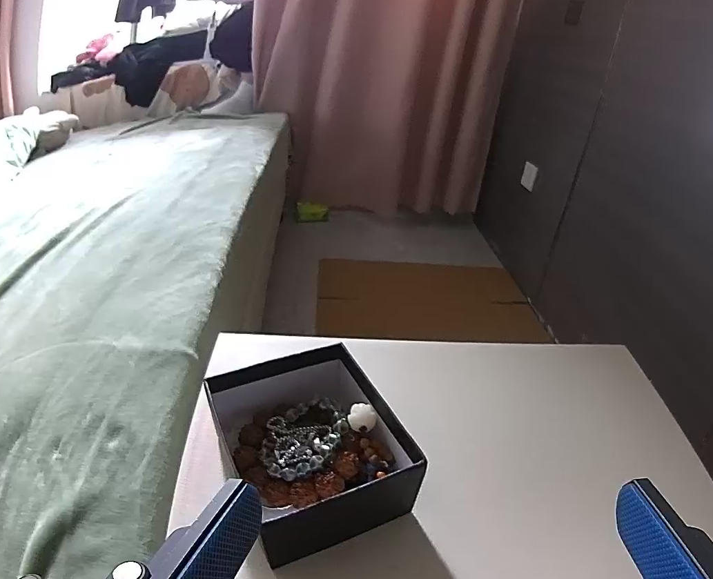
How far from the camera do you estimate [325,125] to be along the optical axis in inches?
59.18

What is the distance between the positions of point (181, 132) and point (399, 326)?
0.89 metres

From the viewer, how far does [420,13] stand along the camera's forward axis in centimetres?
125.4

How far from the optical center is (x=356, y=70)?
1.40 metres

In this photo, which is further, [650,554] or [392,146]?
[392,146]

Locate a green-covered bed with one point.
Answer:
[54, 292]

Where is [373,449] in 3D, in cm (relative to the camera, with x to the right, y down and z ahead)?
(0.8, 9.7, 24.7)

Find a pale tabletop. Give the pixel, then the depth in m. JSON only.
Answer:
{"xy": [524, 430], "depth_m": 0.307}

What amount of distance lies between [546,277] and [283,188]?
883 mm

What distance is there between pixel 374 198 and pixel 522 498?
1.49 meters

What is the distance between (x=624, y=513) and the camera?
78mm

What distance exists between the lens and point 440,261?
57.83 inches

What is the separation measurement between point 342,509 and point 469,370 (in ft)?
0.66

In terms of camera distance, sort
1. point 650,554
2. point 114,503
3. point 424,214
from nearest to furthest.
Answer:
1. point 650,554
2. point 114,503
3. point 424,214

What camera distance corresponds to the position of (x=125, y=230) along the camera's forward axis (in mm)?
587

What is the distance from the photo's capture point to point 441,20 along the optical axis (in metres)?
1.29

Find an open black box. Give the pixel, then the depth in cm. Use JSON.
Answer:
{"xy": [358, 510], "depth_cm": 21.0}

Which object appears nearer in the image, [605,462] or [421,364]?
[605,462]

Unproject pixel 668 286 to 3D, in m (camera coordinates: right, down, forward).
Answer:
(0.605, -0.028, 0.677)

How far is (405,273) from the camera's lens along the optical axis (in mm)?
1378
